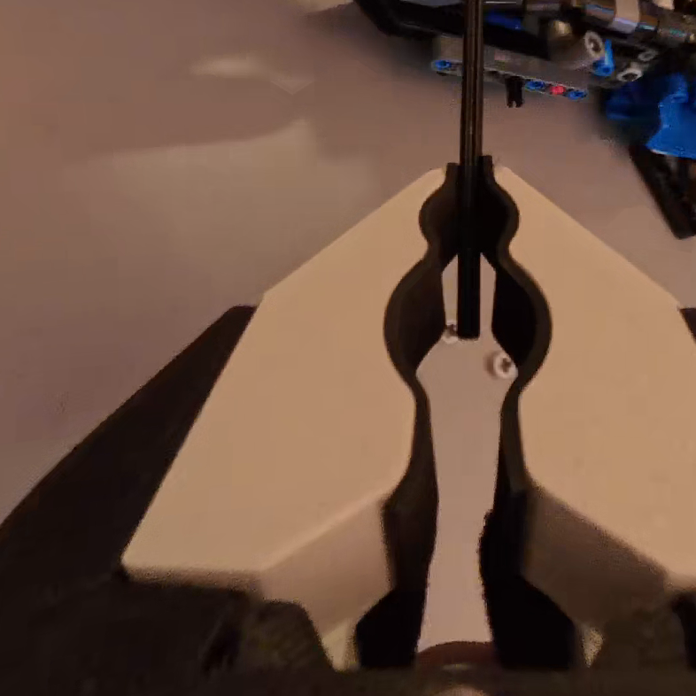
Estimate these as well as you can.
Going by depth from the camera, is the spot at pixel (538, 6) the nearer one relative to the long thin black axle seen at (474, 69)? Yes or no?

no

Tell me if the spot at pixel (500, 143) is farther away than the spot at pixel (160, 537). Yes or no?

yes

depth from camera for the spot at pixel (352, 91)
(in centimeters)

From the viewpoint of this photo, the spot at pixel (352, 91) is 21.1cm away.

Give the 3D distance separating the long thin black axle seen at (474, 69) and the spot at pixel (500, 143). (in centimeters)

From the long thin black axle seen at (474, 69) to the spot at pixel (500, 143) it is 9.4cm.

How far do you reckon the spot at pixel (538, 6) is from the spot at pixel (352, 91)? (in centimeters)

Measured in 3D, the distance from the spot at pixel (538, 6) to the spot at pixel (352, 91) is 6.6cm.

